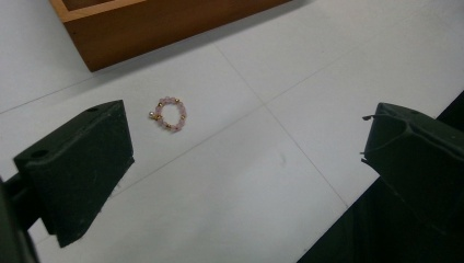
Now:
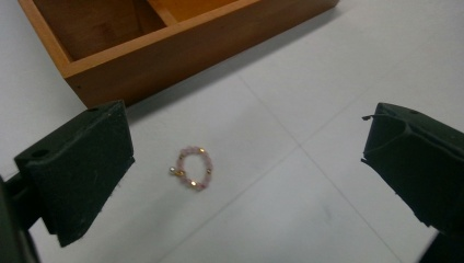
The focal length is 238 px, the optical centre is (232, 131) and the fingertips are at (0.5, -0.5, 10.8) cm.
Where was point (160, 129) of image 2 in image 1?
[143, 83]
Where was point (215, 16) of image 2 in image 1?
out of view
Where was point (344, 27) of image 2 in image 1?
[313, 13]
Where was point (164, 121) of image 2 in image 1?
[147, 76]
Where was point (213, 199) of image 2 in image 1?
[185, 140]
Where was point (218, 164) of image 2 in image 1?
[191, 112]
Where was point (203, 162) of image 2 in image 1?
[178, 110]
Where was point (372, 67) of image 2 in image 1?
[335, 47]
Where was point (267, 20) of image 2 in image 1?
out of view
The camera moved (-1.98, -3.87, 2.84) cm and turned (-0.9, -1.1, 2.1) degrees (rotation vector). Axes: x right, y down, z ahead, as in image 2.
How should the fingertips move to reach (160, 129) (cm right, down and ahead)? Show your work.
Same point in image 1: (143, 83)
Lens distortion: small
With the camera's turn undone = (143, 83) rotated by (0.9, 1.1, -2.1) degrees = (146, 83)
Parallax in y = 83 - 129 = -46 px
Pixels from centre = 83 - 131 = -48 px
Depth = (focal length × move down - pixels from centre × move ahead) / parallax = (238 × (-3.87) - (-48) × 2.84) / (-46) = (-921.06 - (-136.32)) / (-46) = -784.74 / (-46) = 17.1 cm
Right of the camera = (x - centre x) × depth / focal length = (160 - 232) × 17.1 / 238 = -5.2 cm
Down from the camera = (y - centre y) × depth / focal length = (129 - 131) × 17.1 / 238 = -0.1 cm
Offset = (right, down, depth) - fingertips = (-5.2, -0.1, 17.1) - (0.5, -0.5, 10.8) = (-5.7, 0.4, 6.3) cm
Is that point where the fingertips would close? no
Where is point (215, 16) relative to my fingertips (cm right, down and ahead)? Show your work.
Same point in image 1: out of view, so can't triangulate
Depth ≈ 14.9 cm
Right of the camera = (x - centre x) × depth / focal length = (215 - 232) × 14.9 / 238 = -1.1 cm
Down from the camera = (y - centre y) × depth / focal length = (16 - 131) × 14.9 / 238 = -7.2 cm
Offset = (right, down, depth) - fingertips = (-1.1, -7.2, 14.9) - (0.5, -0.5, 10.8) = (-1.6, -6.7, 4.1) cm
Is that point where the fingertips would close? no
